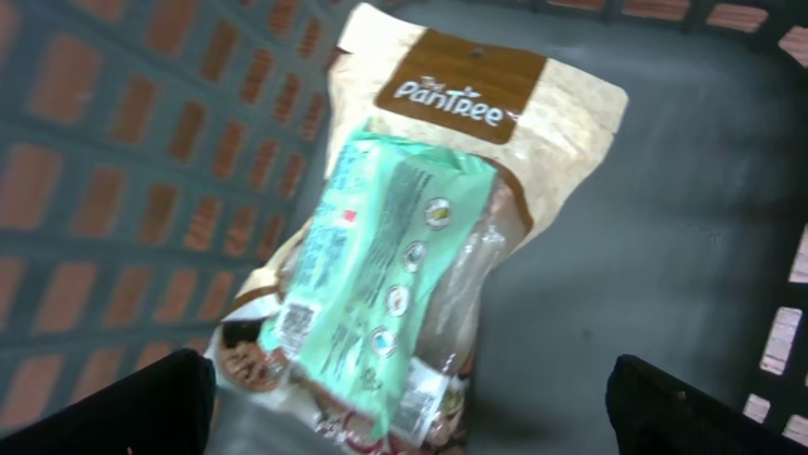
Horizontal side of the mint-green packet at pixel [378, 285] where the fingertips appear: right
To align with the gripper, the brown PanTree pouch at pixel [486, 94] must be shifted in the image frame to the left.
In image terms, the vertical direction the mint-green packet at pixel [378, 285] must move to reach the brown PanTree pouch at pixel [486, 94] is up.
